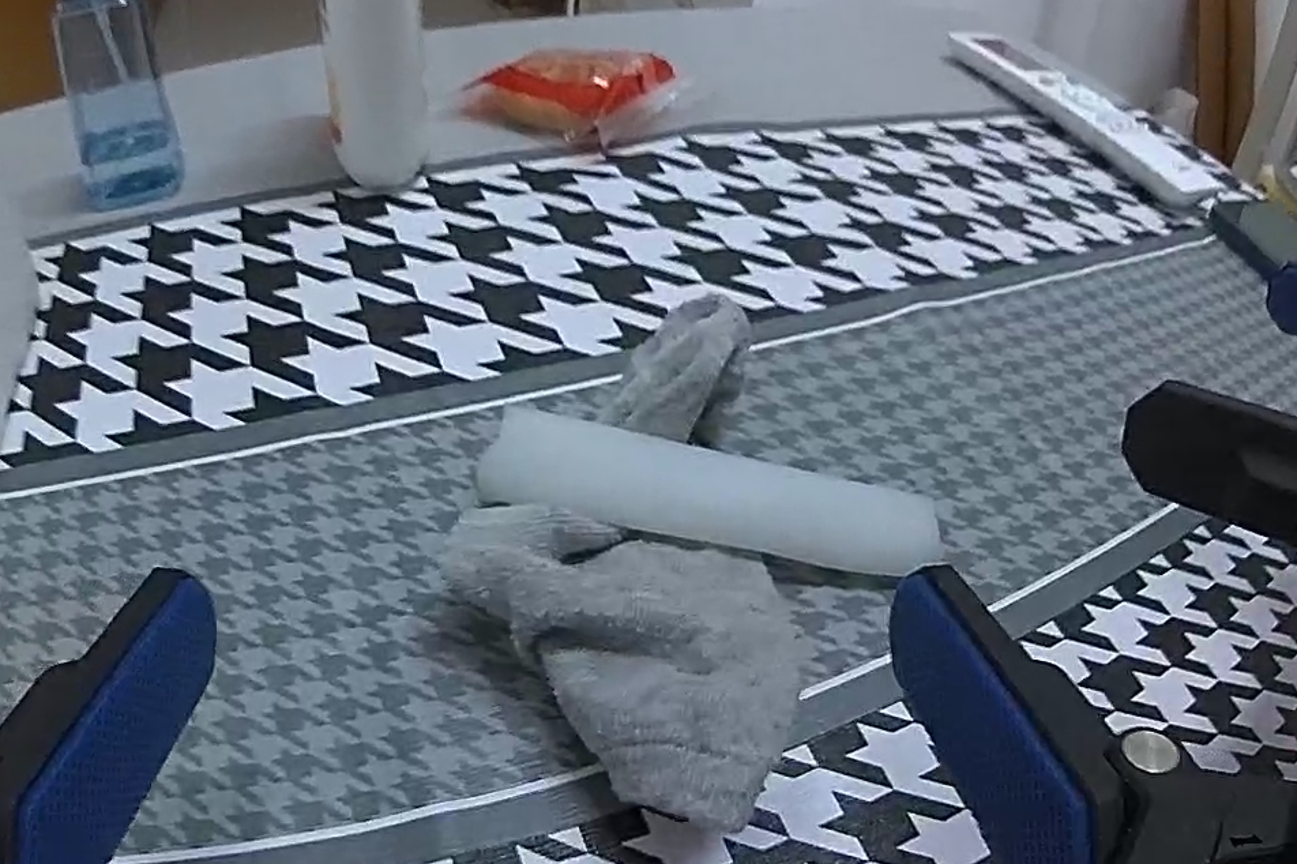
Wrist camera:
<question>In a copy of this image mirrored top-to-bottom, is the white foam bar at x=653, y=487 to the left or right of the white remote at x=1130, y=142?
[a] left
[b] right</question>
<answer>[a] left</answer>
<question>Is a rightward move in the image the correct choice for getting from the white remote at x=1130, y=142 to the white foam bar at x=653, y=487?
[a] no
[b] yes</question>
<answer>[a] no</answer>
<question>If a gradient fades the image to black at its bottom edge, which of the white foam bar at x=653, y=487 or the white remote at x=1130, y=142 would be dimmed more?
[a] the white remote
[b] the white foam bar</question>
<answer>[b] the white foam bar</answer>
